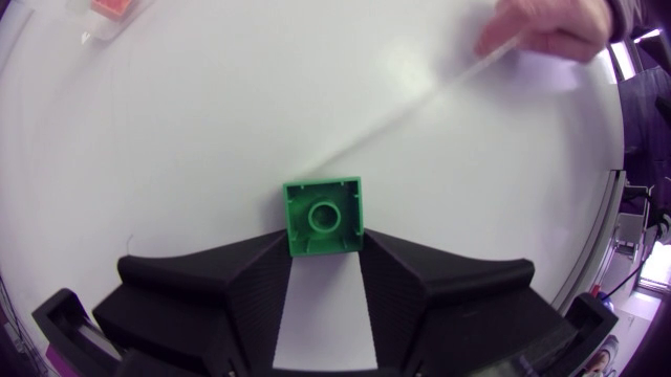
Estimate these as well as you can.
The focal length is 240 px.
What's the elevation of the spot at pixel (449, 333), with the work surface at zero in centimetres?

~8.8 centimetres.

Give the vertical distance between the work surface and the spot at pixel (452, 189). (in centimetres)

~0.0 centimetres.

